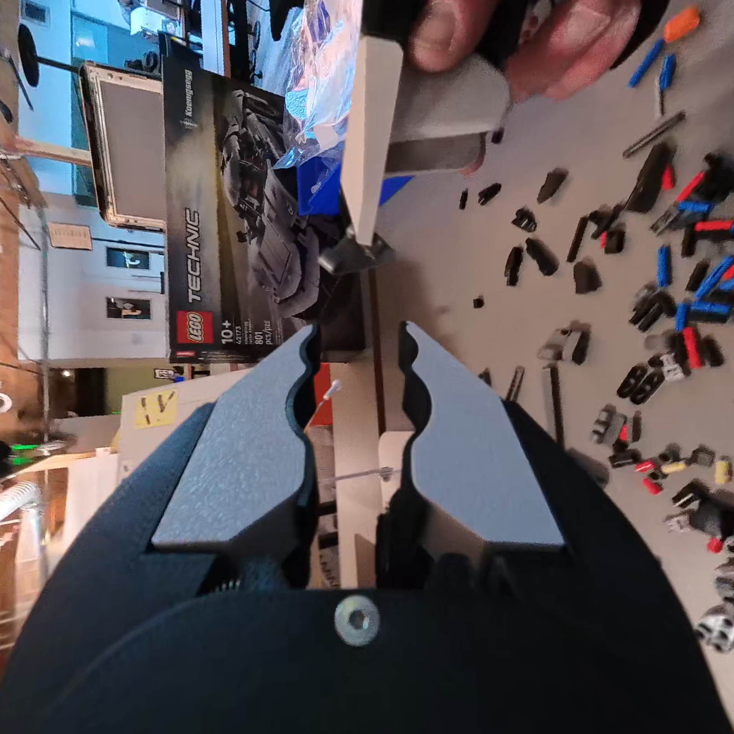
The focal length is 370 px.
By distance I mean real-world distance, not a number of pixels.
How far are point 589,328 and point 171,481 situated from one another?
28.2 centimetres

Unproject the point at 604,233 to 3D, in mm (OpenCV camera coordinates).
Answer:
(160, -90, 251)

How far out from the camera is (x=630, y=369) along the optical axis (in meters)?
0.245

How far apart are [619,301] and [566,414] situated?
0.088 m

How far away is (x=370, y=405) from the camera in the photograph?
0.539 metres

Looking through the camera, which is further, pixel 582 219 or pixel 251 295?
pixel 251 295

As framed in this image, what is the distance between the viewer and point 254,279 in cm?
47.8

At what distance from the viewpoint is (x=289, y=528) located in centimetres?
7.0

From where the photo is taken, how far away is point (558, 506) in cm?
6.9

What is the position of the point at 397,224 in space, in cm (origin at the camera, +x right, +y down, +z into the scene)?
(3.8, -18.3, 47.2)

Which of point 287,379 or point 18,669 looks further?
point 287,379

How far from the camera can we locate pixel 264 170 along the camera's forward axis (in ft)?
1.654

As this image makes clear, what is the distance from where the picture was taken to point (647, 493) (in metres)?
0.237

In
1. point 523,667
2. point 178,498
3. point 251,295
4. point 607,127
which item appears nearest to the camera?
point 523,667

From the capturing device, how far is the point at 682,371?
21.6 centimetres

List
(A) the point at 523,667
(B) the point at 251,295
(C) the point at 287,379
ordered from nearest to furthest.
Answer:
(A) the point at 523,667 → (C) the point at 287,379 → (B) the point at 251,295

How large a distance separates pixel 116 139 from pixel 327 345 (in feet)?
1.806

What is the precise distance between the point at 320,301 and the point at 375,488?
27.8cm

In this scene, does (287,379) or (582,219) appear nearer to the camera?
(287,379)

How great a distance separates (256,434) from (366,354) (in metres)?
0.467

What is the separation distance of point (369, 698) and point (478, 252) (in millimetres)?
361

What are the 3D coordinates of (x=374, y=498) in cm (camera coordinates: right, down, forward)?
(0.9, 19.1, 53.5)

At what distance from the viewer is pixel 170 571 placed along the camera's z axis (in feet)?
0.190
